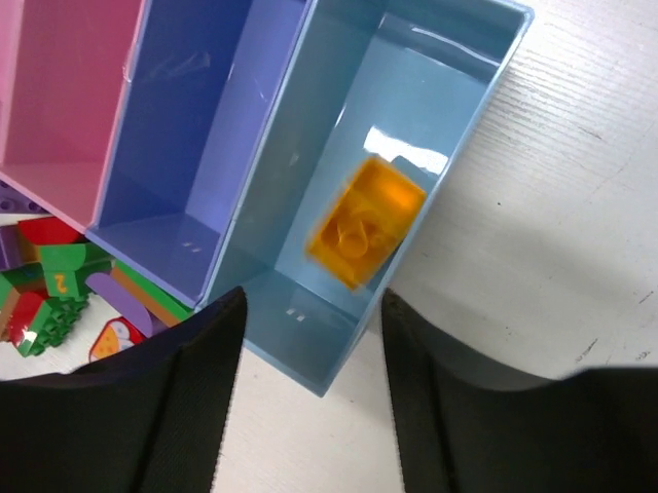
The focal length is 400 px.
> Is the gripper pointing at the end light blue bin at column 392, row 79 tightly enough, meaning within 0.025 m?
No.
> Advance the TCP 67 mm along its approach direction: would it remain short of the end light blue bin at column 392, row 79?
Yes.
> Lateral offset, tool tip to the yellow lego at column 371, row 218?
Right by 2.6 cm.
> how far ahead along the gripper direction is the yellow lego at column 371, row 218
4.9 cm.
